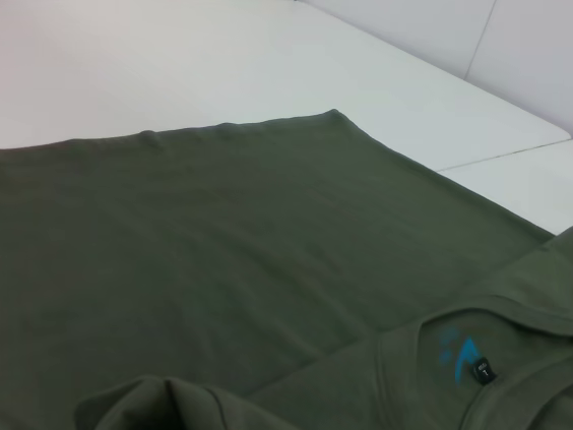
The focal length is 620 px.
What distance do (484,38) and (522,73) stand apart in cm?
8.4

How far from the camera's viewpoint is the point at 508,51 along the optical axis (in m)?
0.931

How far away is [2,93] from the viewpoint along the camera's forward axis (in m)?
0.550

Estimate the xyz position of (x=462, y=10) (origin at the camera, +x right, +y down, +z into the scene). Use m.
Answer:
(0.272, -0.315, 0.971)

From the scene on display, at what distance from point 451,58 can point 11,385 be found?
881 mm

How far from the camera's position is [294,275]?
41.1 cm

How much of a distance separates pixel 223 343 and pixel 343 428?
80mm

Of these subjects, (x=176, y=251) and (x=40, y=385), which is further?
(x=176, y=251)

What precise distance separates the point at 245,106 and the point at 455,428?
43.0 cm

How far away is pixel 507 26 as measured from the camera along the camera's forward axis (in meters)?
0.924

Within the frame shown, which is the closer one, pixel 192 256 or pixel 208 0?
pixel 192 256

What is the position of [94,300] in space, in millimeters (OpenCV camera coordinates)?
(-106, 48, 345)

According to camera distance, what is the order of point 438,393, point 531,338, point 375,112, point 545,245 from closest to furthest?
point 438,393
point 531,338
point 545,245
point 375,112

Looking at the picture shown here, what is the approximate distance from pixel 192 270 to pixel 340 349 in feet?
0.343

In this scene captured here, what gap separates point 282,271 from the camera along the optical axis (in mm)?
412

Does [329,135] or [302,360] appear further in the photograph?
[329,135]

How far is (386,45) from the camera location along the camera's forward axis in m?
1.059

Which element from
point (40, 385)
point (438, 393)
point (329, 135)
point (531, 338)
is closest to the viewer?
point (40, 385)

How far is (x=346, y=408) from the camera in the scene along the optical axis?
32.0 centimetres

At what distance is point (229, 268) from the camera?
40.0 cm

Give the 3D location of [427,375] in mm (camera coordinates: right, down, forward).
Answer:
(80, 91, 351)

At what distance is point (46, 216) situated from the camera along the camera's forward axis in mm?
402

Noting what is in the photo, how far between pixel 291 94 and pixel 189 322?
0.439 m
